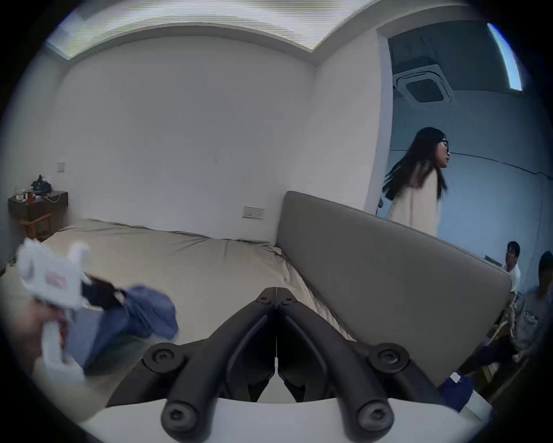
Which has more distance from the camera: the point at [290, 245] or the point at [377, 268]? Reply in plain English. The point at [290, 245] is more distant.
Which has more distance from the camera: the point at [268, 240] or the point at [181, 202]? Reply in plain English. The point at [268, 240] is more distant.
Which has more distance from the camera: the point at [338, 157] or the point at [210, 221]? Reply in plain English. The point at [210, 221] is more distant.
